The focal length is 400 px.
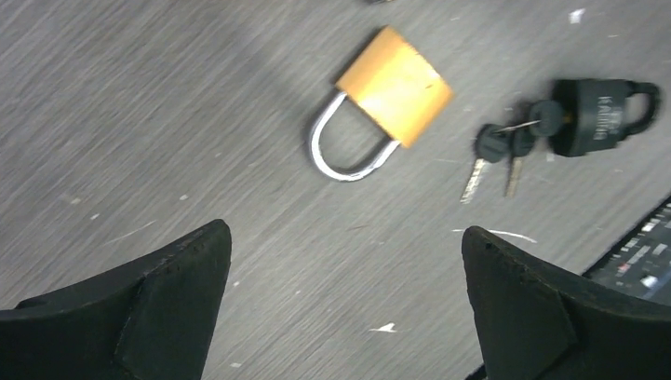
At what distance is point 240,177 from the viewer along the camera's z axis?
273 millimetres

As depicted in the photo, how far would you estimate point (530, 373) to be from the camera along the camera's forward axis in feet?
0.299

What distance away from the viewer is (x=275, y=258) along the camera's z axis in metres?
0.294

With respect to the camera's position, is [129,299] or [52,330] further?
[129,299]

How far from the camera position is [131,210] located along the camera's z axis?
26.5 centimetres

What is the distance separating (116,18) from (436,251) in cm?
26.7

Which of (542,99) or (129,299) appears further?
(542,99)

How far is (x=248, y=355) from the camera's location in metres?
0.312

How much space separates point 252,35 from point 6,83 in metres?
0.141

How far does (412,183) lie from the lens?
0.977 feet

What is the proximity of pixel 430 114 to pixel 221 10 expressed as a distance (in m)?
0.146

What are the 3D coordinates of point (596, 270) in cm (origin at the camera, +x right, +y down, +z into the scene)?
(23.9, 7.4, 35.8)

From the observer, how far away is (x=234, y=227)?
28.2cm

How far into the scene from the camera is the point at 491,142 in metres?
0.293

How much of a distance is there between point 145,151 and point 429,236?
0.210m

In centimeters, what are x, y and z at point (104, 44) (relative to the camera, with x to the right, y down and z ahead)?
(-13.4, -8.5, 23.6)

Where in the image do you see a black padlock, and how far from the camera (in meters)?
(600,116), 0.281 meters

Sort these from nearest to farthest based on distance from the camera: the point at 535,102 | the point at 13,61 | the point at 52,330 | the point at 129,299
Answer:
the point at 52,330, the point at 129,299, the point at 13,61, the point at 535,102
